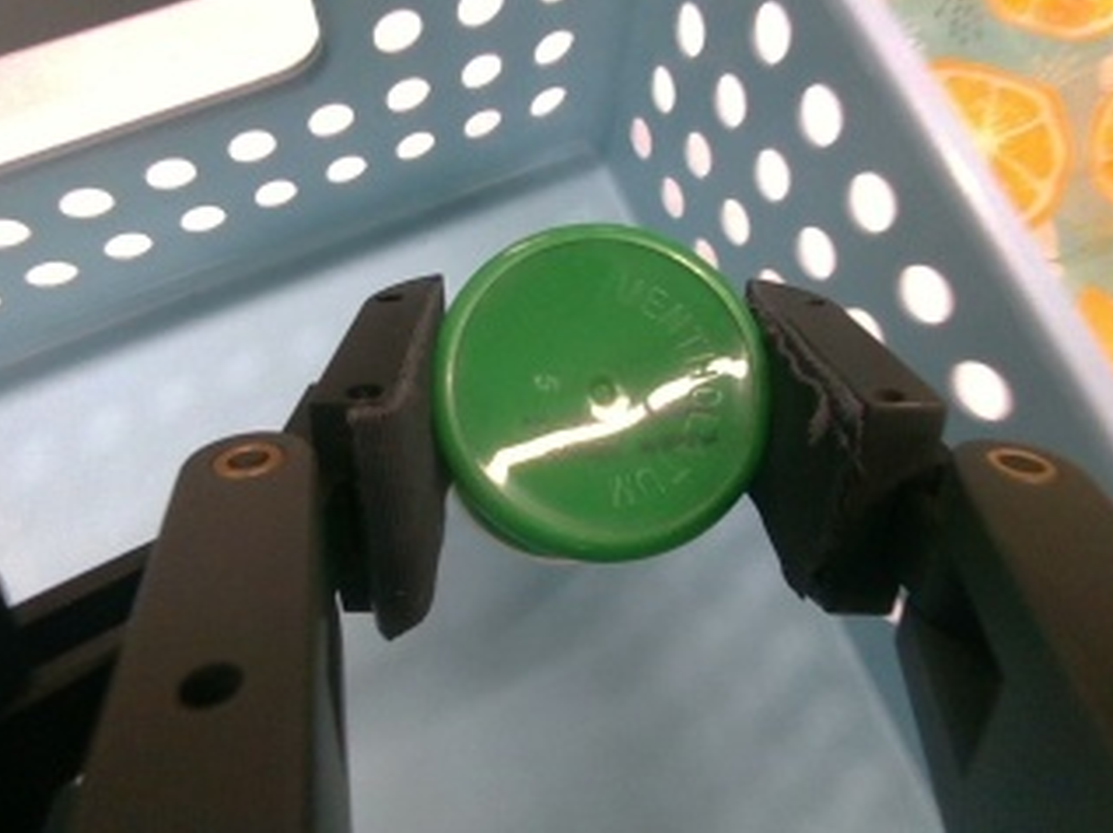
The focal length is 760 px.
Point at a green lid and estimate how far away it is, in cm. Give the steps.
Position in the image: (600, 390)
Opposite edges: (600, 225), (600, 558)
Apparent size = 558 - 225 = 333 px
Actual size ≈ 4.4 cm
Depth = focal length · actual size / apparent size = 760 · 4.4 / 333 = 10.0 cm
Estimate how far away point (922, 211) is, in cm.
9.8
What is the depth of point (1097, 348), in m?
0.089
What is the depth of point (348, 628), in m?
0.149
